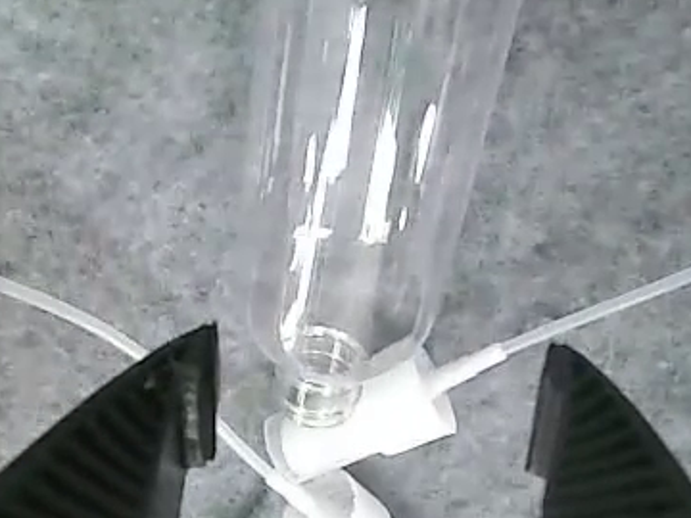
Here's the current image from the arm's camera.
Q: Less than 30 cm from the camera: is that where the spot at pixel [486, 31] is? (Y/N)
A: Y.
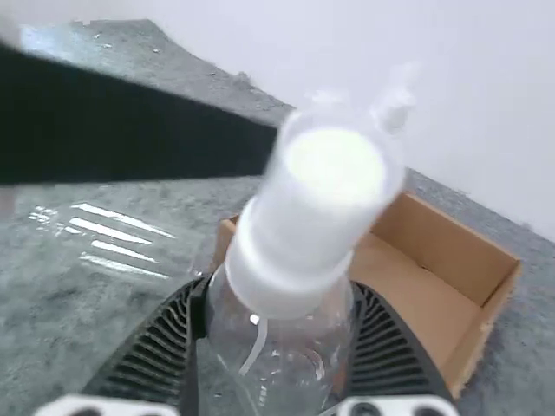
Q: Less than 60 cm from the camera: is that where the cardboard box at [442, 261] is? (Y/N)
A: Y.
